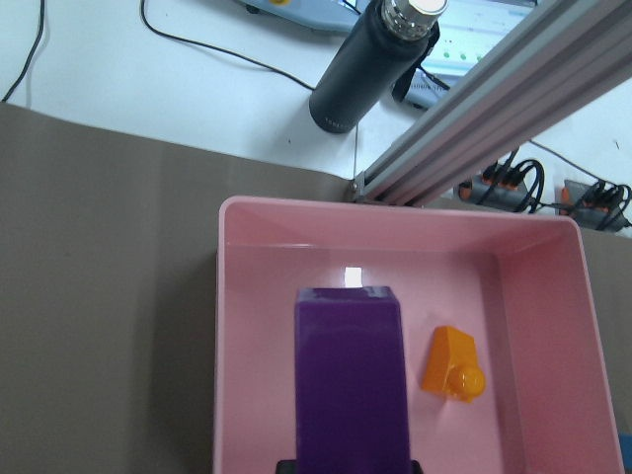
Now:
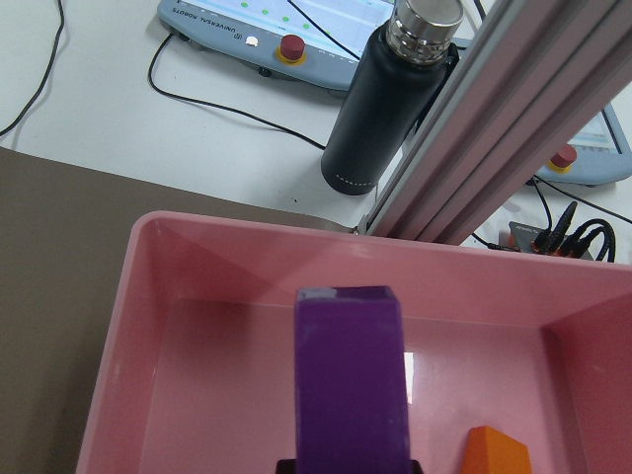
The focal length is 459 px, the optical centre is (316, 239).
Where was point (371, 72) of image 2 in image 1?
[364, 40]
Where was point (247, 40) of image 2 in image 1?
out of view
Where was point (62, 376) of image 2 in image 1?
[147, 309]
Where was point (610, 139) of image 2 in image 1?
hidden
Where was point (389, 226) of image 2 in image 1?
[385, 187]
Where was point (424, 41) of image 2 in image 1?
[412, 24]
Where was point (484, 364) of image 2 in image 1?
[445, 281]
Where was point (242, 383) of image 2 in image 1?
[278, 305]
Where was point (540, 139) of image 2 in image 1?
[503, 144]
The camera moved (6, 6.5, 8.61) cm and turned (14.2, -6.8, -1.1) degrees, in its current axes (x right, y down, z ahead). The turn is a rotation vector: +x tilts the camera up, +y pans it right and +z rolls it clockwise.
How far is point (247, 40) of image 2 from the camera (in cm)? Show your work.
In image 1: out of view, so can't triangulate
Depth ~ 55.9 cm
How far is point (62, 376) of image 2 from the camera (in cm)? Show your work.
In image 1: (147, 309)
Lens distortion: small
Without the rotation = (147, 309) rotated by (-14.2, 6.8, 1.1) degrees = (195, 425)
Shift in x = 195 - 62 = 133 px
Pixels from centre = 195 - 316 = -121 px
Depth = (focal length * move right - pixels from centre * move ahead) / shift = (459 * 6 - (-121) * 8.61) / 133 = (2754 - (-1041.81)) / 133 = 3795.81 / 133 = 28.5 cm
